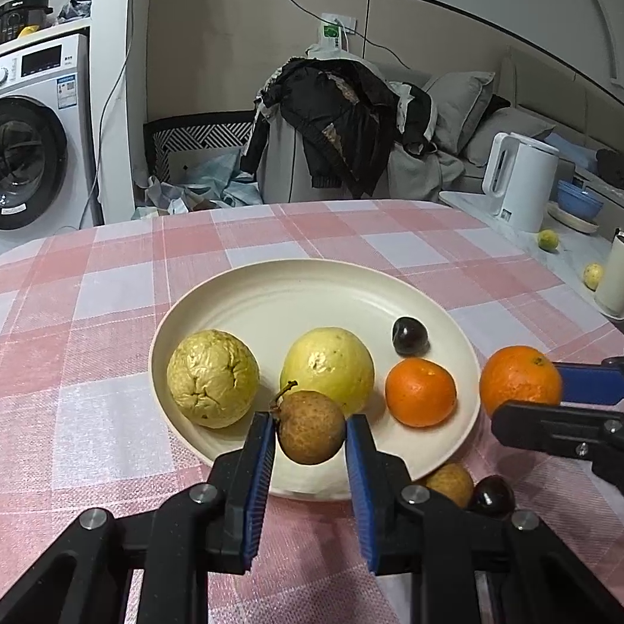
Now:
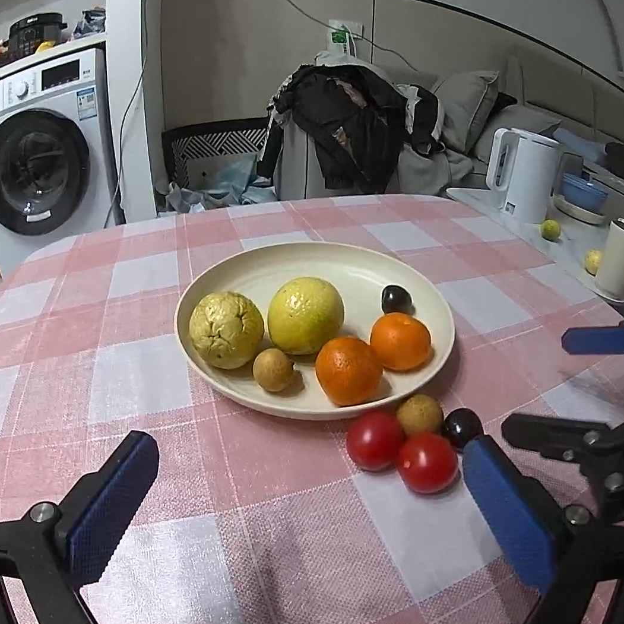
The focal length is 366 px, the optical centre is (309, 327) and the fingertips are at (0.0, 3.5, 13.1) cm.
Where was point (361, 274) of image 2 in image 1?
[368, 299]
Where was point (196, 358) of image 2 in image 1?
[177, 415]
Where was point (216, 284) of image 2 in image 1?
[199, 309]
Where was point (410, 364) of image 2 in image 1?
[432, 420]
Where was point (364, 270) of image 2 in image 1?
[372, 295]
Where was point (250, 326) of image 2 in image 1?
[244, 380]
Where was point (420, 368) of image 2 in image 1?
[442, 424]
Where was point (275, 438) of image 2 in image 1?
[277, 522]
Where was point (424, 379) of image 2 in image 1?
[455, 445]
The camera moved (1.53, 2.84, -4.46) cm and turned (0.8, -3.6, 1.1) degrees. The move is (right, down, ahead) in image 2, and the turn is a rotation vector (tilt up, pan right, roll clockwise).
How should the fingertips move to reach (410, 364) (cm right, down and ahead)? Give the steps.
Match in image 1: (432, 420)
Lens distortion: too large to triangulate
Estimated depth ≈ 22.5 cm
Right of the camera ≈ 6.4 cm
Down from the camera ≈ 2.3 cm
From the fingertips = (right, down, depth) - fingertips = (6.4, 2.3, 22.5) - (0.0, 3.5, 13.1) = (6.4, -1.2, 9.4) cm
Between the fingers? no
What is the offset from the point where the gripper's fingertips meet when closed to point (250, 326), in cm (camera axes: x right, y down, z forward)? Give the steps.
Match in image 1: (244, 380)
Lens distortion: small
With the camera's turn undone = (244, 380) rotated by (-0.8, 3.6, -1.1) degrees = (268, 386)
Parallax in y = 386 - 326 = 60 px
Pixels from centre = 386 - 327 = 59 px
Depth = (focal length * move down - pixels from centre * move ahead) / parallax = (366 * 2.84 - 59 * (-4.46)) / 60 = (1039.44 - (-263.14)) / 60 = 1302.58 / 60 = 21.7 cm
Right of the camera = (x - centre x) * depth / focal length = (250 - 309) * 21.7 / 366 = -3.5 cm
Down from the camera = (y - centre y) * depth / focal length = (326 - 327) * 21.7 / 366 = -0.1 cm
From the fingertips = (right, down, depth) - fingertips = (-3.5, -0.1, 21.7) - (0.0, 3.5, 13.1) = (-3.5, -3.6, 8.6) cm
Between the fingers? no
